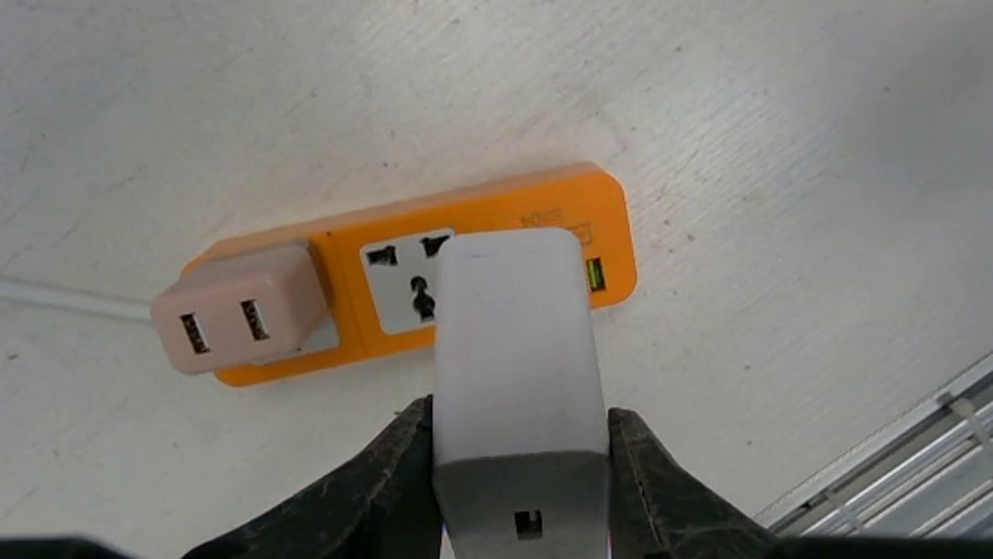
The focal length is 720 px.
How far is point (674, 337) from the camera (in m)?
0.308
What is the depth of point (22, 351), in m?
0.276
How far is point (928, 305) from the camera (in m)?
0.317
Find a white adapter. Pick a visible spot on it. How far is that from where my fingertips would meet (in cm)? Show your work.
Where the fingertips would meet: pixel (531, 423), depth ≈ 14.9 cm
White adapter: pixel (521, 419), depth ≈ 12.4 cm
Ahead = object depth - fingertip depth = 12.4 - 14.9 = -2.5 cm
Right of the fingertips ≈ -0.1 cm
Down from the fingertips ≈ -0.4 cm
Distance = √(ahead² + right² + down²) = √((-2.5)² + (-0.1)² + (-0.4)²) = 2.5 cm
